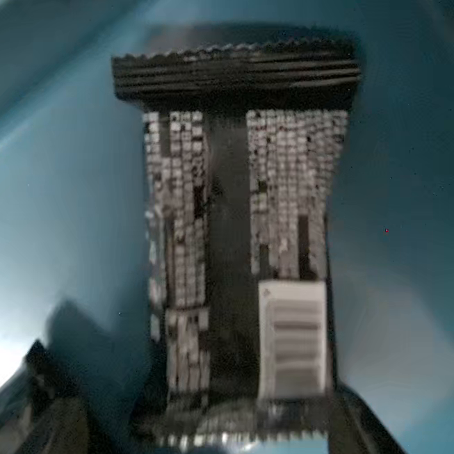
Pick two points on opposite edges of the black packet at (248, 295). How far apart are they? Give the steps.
Real size ≈ 8.4 cm
Edges: (235, 44), (257, 440)
Apparent size = √((257 - 235)² + (440 - 44)²) = 397 px
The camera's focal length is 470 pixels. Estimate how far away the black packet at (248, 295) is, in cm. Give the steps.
Distance from the camera = focal length · real size / apparent size = 470 · 8.4 / 397 = 9.9 cm
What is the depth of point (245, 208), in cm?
10.8
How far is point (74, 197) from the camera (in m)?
0.11
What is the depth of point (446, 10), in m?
0.12
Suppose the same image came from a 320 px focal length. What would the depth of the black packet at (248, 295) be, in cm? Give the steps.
Distance from the camera = focal length · real size / apparent size = 320 · 8.4 / 397 = 6.8 cm
